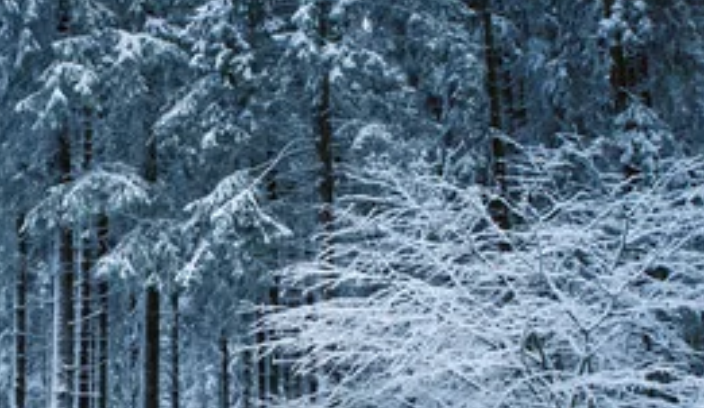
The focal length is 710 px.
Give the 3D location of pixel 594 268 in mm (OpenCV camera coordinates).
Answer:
(2034, 616, 6911)

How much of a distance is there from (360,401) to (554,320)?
6.24 feet

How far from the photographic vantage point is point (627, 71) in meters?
13.2

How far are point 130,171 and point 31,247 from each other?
3999mm

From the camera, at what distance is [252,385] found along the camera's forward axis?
54.4 feet

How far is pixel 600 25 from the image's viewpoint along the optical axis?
13070mm

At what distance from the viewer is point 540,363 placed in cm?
672

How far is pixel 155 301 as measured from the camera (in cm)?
1305

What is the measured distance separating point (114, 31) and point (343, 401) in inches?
328

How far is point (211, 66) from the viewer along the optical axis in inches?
473

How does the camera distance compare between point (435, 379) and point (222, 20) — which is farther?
point (222, 20)

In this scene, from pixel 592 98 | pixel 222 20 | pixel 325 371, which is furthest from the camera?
pixel 592 98

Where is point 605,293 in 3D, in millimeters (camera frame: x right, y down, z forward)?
(2079, 809, 6739)

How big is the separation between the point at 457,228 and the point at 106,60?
8106mm

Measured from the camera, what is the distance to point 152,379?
12130mm

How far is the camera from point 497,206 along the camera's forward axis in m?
13.1

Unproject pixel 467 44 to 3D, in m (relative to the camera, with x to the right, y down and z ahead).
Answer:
(2.03, -2.98, 15.29)

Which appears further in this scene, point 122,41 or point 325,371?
point 122,41

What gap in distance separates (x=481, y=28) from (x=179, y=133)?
6.61 meters

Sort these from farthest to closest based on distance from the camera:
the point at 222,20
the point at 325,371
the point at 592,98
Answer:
1. the point at 592,98
2. the point at 222,20
3. the point at 325,371

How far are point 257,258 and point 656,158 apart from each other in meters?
6.17

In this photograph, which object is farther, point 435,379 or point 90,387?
point 90,387

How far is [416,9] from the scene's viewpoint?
13.9 m
